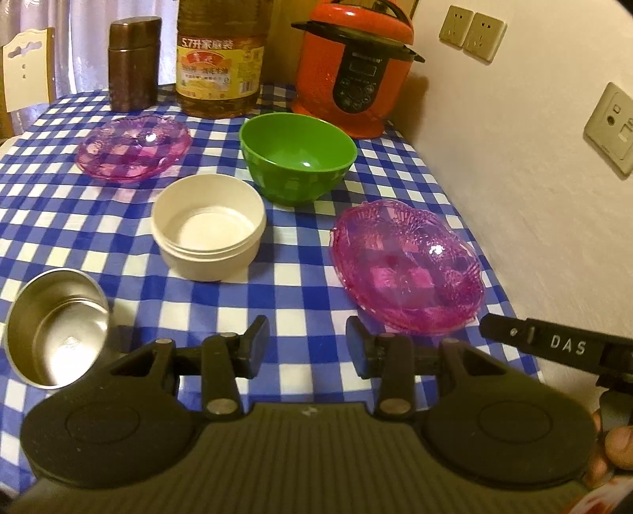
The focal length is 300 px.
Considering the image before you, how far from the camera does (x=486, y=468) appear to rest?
3.6 centimetres

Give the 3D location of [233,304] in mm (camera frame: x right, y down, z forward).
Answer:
(-73, 52, 275)

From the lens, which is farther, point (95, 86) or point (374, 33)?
point (95, 86)

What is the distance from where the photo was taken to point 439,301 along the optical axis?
0.317 m

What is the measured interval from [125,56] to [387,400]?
0.640 m

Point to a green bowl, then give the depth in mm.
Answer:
(299,157), 419 mm

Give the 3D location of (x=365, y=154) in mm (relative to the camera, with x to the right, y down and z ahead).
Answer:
(105, -176, 518)

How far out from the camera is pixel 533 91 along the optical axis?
287 millimetres

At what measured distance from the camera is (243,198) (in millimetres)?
326

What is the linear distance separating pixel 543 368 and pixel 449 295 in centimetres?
19.4

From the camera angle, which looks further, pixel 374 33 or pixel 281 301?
pixel 374 33

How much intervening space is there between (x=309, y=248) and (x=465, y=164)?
0.334m

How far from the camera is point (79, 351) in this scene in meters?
0.197

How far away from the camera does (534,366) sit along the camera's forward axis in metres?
0.286

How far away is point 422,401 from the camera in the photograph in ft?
0.761

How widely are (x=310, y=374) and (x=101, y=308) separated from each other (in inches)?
8.12

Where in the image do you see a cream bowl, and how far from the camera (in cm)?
(208, 233), 32.3 cm

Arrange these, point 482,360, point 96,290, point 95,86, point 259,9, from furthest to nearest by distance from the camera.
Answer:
point 95,86
point 259,9
point 96,290
point 482,360

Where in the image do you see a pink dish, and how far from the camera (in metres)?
(407, 269), 0.346 metres

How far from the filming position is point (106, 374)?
62 mm
